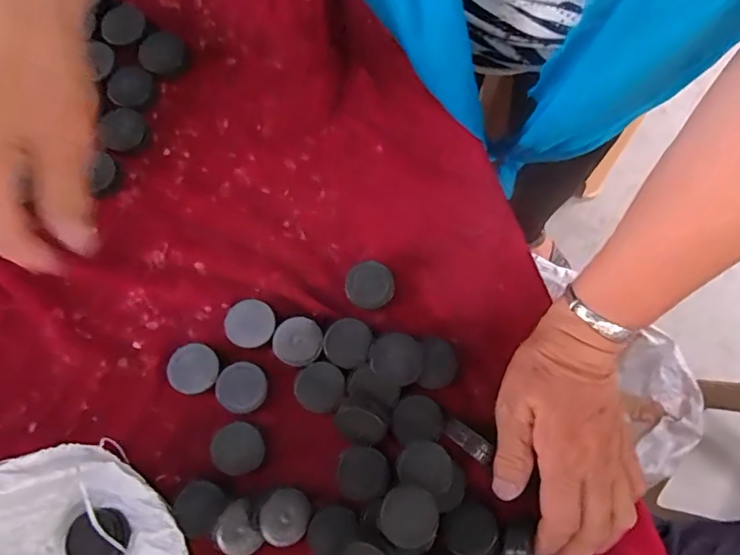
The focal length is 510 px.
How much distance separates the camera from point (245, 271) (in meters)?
0.36

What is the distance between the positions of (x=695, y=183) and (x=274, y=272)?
0.26m

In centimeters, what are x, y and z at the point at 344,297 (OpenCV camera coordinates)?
(-1.7, 1.4, 34.9)

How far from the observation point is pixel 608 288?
0.28 m

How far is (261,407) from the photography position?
32.5 centimetres

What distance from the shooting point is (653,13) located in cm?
23.1

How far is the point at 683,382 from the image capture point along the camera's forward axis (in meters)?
0.68

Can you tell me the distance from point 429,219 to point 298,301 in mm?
111

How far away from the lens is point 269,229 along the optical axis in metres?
0.37

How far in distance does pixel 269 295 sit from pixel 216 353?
52 millimetres

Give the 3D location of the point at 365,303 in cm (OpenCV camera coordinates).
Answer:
(-0.2, 1.8, 34.6)

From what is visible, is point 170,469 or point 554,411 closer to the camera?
point 554,411

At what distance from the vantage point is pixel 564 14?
275 millimetres

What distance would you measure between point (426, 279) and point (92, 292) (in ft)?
0.76

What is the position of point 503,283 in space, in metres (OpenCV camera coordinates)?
(0.095, 0.005, 0.357)

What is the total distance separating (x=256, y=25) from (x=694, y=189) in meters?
0.34

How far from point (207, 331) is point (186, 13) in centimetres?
25.6

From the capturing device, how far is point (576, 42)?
0.27m

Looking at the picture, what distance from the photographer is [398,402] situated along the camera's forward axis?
1.083 feet

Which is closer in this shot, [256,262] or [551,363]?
[551,363]

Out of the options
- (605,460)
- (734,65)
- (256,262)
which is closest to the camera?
(734,65)

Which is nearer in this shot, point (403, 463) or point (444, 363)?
point (403, 463)

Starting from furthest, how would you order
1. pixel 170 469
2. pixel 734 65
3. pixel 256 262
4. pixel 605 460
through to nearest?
1. pixel 256 262
2. pixel 170 469
3. pixel 605 460
4. pixel 734 65
